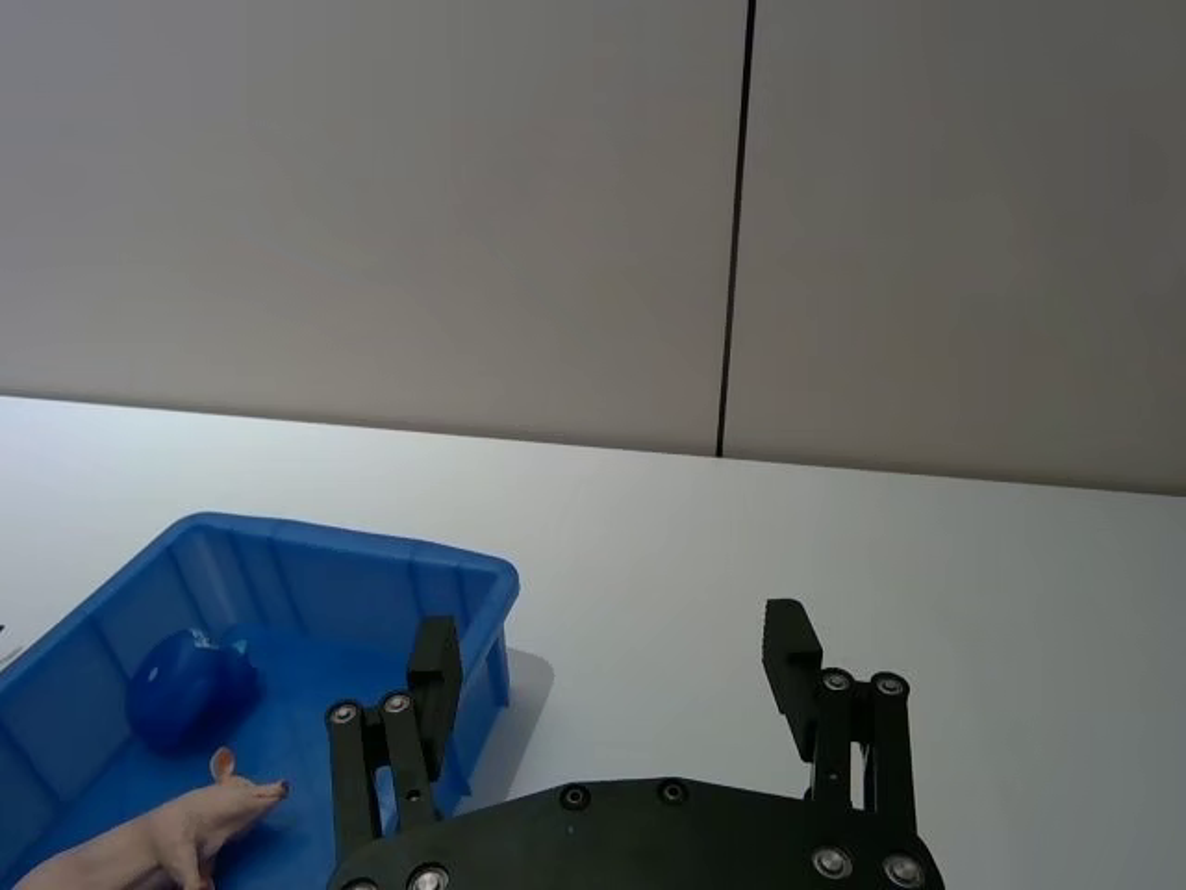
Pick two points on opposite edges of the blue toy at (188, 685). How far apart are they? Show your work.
Real span ≈ 4.2 cm
Edges: (162, 641), (210, 723)
Span in the image = √((210 − 162)² + (723 − 641)²) = 95 px
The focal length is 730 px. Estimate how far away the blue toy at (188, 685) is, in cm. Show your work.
Depth = focal length × real span ÷ span in the image = 730 × 4.2 ÷ 95 = 32.3 cm
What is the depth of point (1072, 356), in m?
0.433
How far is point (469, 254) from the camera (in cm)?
48.2
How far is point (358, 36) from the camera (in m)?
0.423
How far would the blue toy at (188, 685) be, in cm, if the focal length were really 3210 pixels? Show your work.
Depth = focal length × real span ÷ span in the image = 3210 × 4.2 ÷ 95 = 141.9 cm
